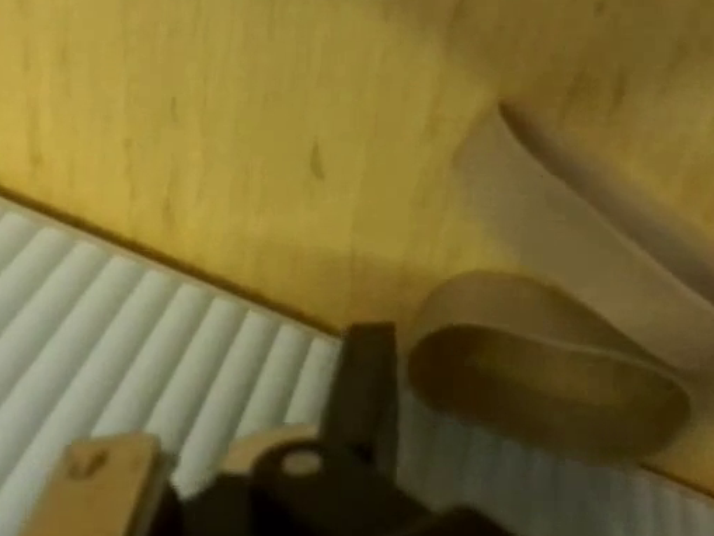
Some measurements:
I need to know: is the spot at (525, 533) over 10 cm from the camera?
yep
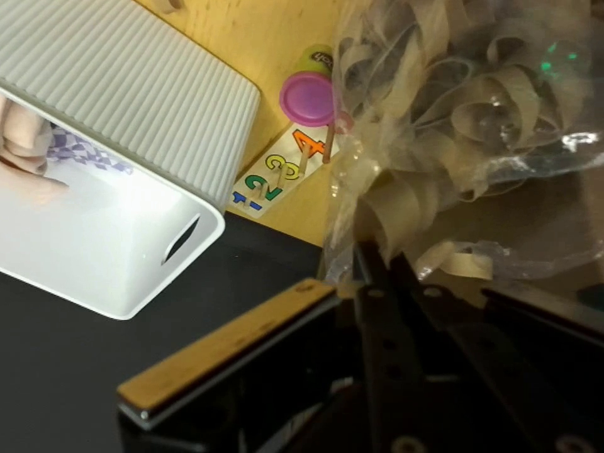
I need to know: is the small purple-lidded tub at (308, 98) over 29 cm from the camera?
yep
